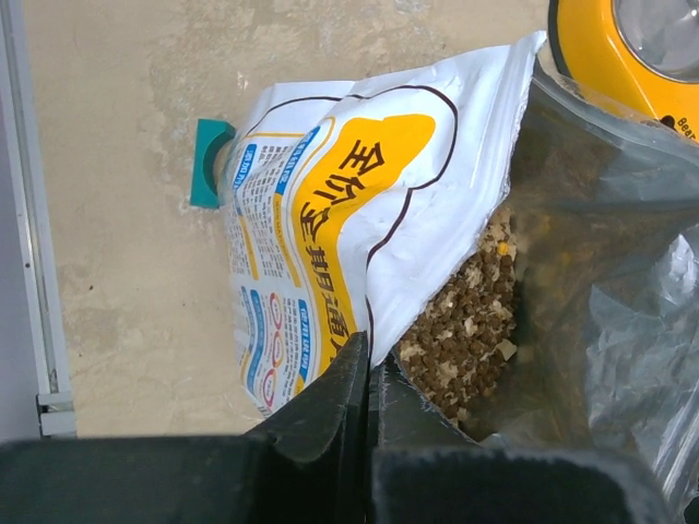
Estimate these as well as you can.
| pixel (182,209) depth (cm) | 45 |
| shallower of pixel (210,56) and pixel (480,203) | pixel (480,203) |
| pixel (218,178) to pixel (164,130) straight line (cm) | 7 |
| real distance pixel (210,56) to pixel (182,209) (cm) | 14 |
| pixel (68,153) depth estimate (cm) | 45 |
